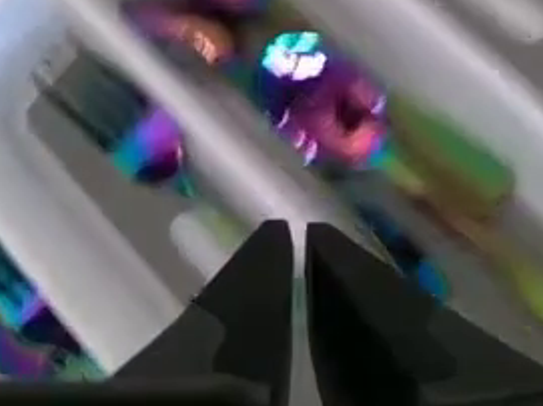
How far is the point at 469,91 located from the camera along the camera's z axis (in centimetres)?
17.2

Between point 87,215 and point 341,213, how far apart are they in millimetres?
82

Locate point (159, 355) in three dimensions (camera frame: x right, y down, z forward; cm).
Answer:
(-1.1, 1.5, 6.5)

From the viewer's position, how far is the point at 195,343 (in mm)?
67

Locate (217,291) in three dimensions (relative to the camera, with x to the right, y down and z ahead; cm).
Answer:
(-0.7, 1.0, 7.9)

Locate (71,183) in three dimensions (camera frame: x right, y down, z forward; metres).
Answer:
(-0.067, -0.007, 0.213)

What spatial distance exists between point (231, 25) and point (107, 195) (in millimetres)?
68

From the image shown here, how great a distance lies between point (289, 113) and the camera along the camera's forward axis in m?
0.192

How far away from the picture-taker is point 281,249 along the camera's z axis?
0.093 meters

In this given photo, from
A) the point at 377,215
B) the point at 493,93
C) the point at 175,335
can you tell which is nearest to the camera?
the point at 175,335

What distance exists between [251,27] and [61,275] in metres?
0.094

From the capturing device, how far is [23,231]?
0.600 feet

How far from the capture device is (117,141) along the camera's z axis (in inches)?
8.19

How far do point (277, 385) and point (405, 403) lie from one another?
1.2cm

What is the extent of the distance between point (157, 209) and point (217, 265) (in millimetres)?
27

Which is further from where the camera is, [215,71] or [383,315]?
[215,71]

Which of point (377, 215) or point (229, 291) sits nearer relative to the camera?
point (229, 291)

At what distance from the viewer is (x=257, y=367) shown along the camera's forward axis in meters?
0.063

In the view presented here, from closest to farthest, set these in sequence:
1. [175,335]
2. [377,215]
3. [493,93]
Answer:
[175,335] < [493,93] < [377,215]

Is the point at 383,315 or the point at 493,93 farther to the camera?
the point at 493,93

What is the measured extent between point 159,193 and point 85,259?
3.1 centimetres

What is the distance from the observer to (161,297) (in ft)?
0.673

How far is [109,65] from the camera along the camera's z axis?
19.8cm
